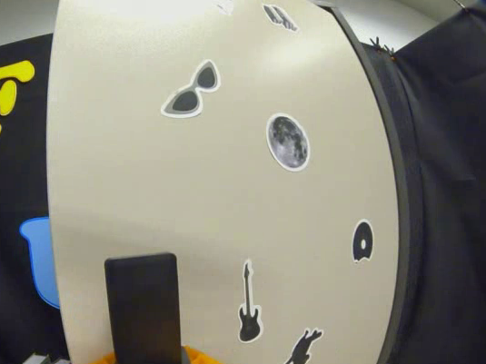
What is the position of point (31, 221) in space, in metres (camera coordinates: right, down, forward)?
(-0.549, 0.109, 0.631)

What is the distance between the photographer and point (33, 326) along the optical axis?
57.7cm

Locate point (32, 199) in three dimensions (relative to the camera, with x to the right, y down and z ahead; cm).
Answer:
(-55.6, 4.1, 65.1)

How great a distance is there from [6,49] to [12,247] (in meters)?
0.80

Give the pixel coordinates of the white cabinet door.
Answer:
(219, 182)

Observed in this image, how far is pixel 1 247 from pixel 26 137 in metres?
0.38

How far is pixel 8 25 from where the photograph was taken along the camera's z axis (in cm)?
74.4

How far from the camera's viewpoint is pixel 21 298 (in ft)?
1.92

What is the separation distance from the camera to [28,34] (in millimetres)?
760

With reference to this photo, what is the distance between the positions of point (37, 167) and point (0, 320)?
54.0 centimetres

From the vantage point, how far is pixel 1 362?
516 mm

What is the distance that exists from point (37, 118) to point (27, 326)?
708 millimetres

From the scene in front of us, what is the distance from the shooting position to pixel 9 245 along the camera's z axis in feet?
1.99

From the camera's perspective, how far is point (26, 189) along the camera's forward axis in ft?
2.13

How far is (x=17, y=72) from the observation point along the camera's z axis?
0.70 m
